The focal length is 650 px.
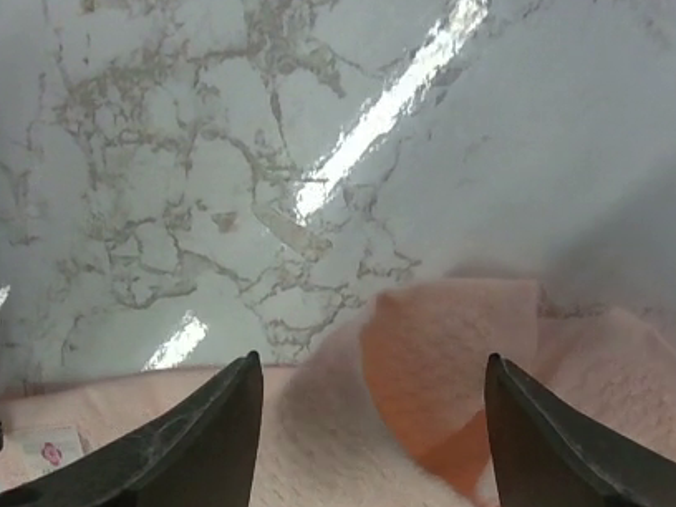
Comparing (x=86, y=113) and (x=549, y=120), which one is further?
(x=86, y=113)

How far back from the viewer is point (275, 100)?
0.17 metres

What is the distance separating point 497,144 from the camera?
0.501 ft

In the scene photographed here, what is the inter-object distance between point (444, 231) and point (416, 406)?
0.04 metres

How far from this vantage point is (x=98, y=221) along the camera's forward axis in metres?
0.21

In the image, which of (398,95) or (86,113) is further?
(86,113)

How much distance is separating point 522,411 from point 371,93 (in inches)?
3.51

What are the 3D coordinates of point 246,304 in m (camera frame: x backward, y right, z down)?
(-0.195, -0.027, 0.015)

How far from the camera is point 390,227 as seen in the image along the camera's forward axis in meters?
0.17

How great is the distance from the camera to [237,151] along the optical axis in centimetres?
18.4

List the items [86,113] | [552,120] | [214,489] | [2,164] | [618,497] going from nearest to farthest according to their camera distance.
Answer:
[618,497]
[214,489]
[552,120]
[86,113]
[2,164]

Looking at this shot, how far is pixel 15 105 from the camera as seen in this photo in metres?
0.22

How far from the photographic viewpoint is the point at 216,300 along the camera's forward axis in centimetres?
19.9

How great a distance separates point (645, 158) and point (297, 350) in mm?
107

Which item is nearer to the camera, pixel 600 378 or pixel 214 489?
pixel 214 489

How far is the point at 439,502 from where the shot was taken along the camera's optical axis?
6.33 inches

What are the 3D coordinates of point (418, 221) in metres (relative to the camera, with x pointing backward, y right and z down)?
(-0.165, 0.021, -0.008)

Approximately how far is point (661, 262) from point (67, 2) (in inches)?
7.04

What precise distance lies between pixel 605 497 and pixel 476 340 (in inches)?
3.38

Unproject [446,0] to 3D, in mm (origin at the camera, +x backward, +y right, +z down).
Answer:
(-150, 25, -58)

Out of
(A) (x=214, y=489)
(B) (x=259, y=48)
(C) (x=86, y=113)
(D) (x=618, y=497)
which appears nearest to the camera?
(D) (x=618, y=497)

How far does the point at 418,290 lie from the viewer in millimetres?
163

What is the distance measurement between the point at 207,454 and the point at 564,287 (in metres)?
0.09
